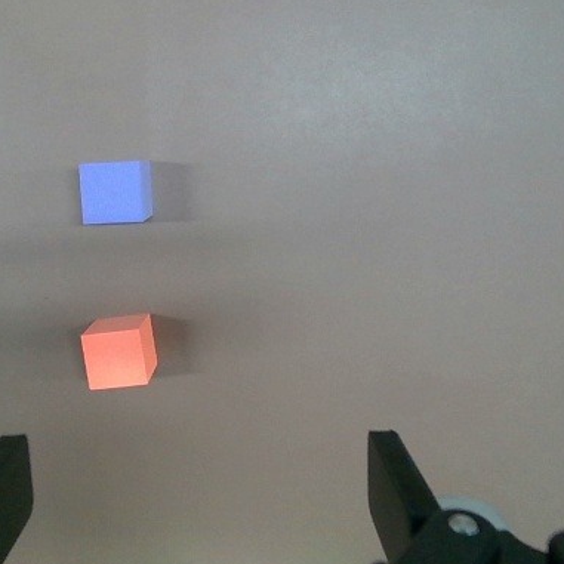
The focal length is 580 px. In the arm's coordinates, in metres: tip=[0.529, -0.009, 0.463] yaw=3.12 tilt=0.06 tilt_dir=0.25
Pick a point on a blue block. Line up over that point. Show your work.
Blue block: pixel (113, 187)
Going straight down, the gripper lands at: (249, 231)
Error right in the image ~ -0.127 m
Error up in the image ~ 0.054 m
Image right, in the arm's axes = (cos(yaw), sin(yaw)) = (cos(3.12), sin(3.12)) = (-1.000, 0.022)
Image up, in the arm's axes = (-sin(yaw), cos(yaw)) = (-0.022, -1.000)
Move = error right * image right + error up * image up = -0.127 * (-1.000, 0.022) + 0.054 * (-0.022, -1.000) = (0.126, -0.057) m
Target = tip + move = (0.529, -0.009) + (0.126, -0.057) = (0.655, -0.066) m
Distance to move = sqrt(0.126**2 + (-0.057)**2) = 0.138 m
Lined up to begin with (within 0.02 m)? 0.138 >= 0.02, so no
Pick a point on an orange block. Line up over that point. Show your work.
Orange block: pixel (120, 357)
Going straight down, the gripper lands at: (249, 231)
Error right in the image ~ -0.131 m
Error up in the image ~ -0.121 m
Image right, in the arm's axes = (cos(yaw), sin(yaw)) = (cos(3.12), sin(3.12)) = (-1.000, 0.022)
Image up, in the arm's axes = (-sin(yaw), cos(yaw)) = (-0.022, -1.000)
Move = error right * image right + error up * image up = -0.131 * (-1.000, 0.022) + (-0.121) * (-0.022, -1.000) = (0.134, 0.118) m
Target = tip + move = (0.529, -0.009) + (0.134, 0.118) = (0.663, 0.109) m
Distance to move = sqrt(0.134**2 + 0.118**2) = 0.179 m
Lined up to begin with (within 0.02 m)? 0.179 >= 0.02, so no
